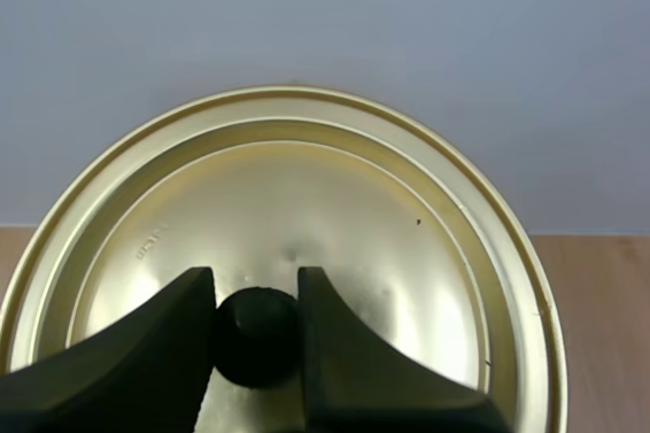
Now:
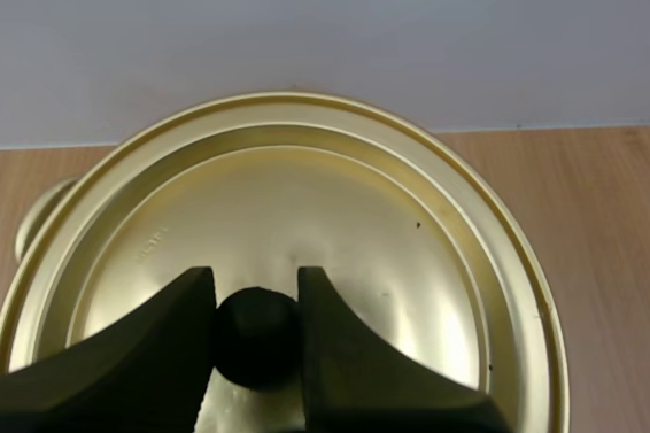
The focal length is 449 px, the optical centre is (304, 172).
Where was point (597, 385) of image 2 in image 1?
out of view
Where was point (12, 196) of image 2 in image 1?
hidden
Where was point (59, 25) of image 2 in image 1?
hidden
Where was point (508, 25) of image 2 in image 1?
[512, 177]
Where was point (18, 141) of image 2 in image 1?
hidden
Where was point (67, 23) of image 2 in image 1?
hidden
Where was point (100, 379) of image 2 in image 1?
on the gripper
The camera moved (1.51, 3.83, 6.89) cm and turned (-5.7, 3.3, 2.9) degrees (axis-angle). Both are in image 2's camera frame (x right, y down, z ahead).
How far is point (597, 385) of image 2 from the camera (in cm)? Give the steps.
In image 1: out of view, so can't triangulate
Depth ≈ 23.1 cm
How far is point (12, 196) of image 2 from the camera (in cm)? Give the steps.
In image 1: hidden, so can't triangulate
Depth ≈ 28.6 cm
